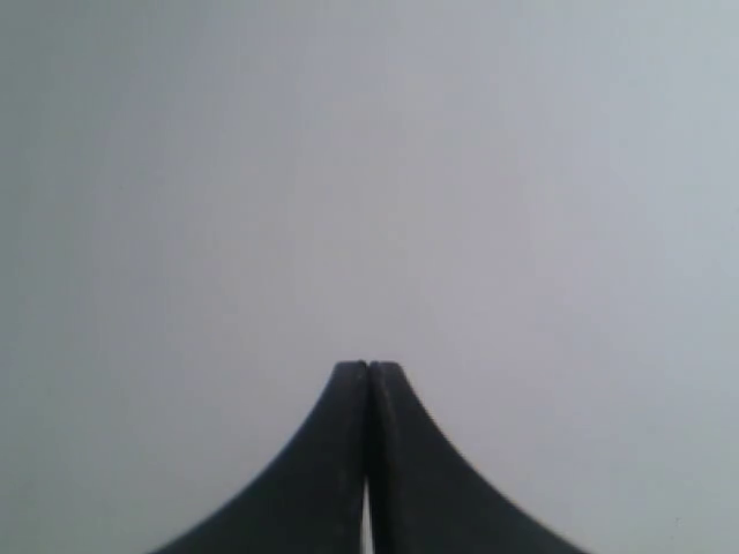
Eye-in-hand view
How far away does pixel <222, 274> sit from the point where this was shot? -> Around 541mm.
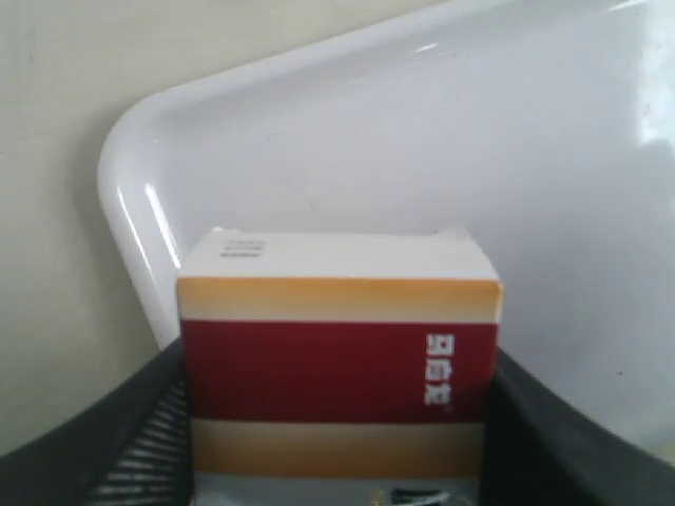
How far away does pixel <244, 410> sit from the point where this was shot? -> Around 94mm.
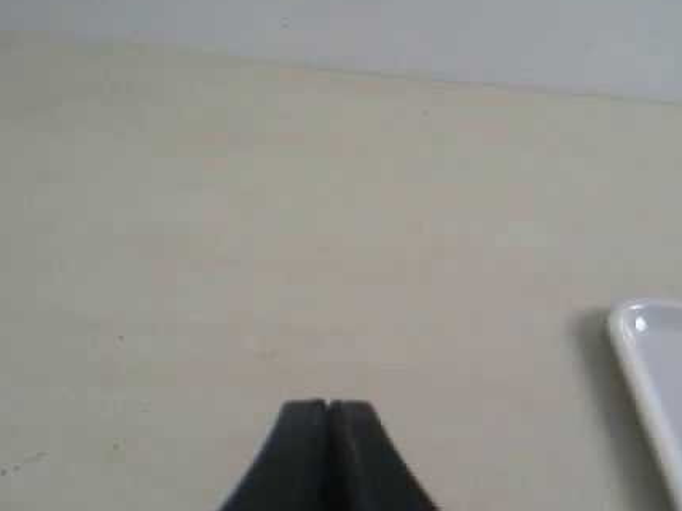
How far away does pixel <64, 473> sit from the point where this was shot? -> Around 315mm.
